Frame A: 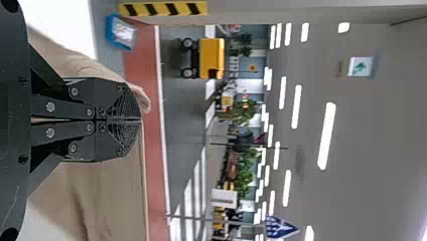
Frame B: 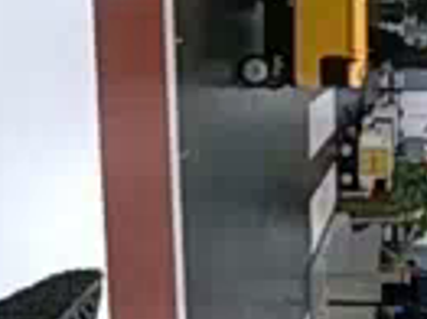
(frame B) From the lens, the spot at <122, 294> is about 9.1 ft away.
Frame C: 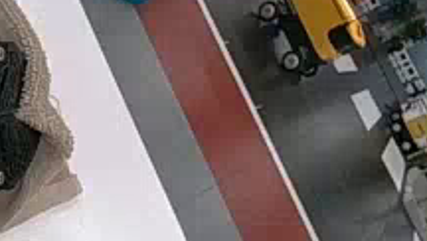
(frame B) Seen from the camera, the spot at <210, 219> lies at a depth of 12.6 ft.
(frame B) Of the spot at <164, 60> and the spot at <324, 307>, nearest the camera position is the spot at <164, 60>.
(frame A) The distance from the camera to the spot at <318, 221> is 14.0 ft.
